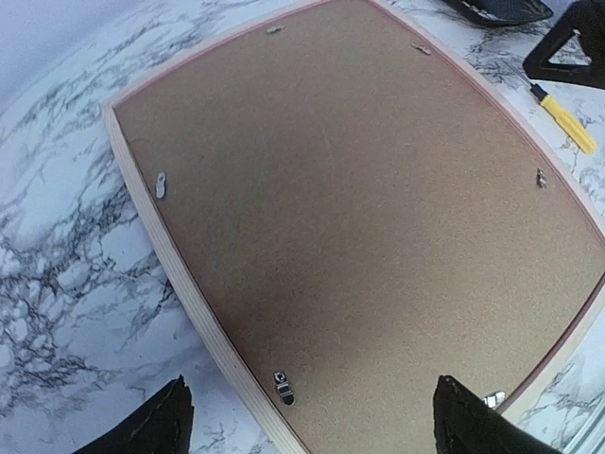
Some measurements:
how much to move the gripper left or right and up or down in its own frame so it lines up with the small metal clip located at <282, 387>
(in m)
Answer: Move the gripper 0.018 meters to the left and 0.080 meters down.
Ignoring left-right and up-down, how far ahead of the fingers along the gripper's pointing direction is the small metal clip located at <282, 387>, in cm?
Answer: Approx. 6.7 centimeters.
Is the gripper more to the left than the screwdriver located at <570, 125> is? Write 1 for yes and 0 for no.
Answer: 1
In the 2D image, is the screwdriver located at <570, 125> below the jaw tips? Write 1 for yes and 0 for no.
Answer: 0.
